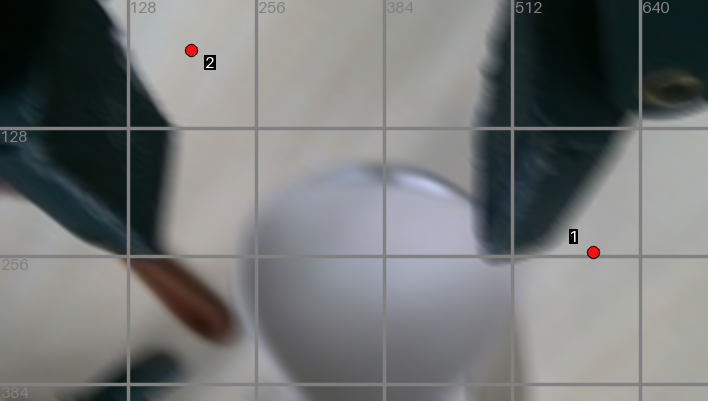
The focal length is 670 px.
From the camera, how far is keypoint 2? 310 mm.
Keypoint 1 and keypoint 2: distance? 220 mm.
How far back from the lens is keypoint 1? 338 mm.
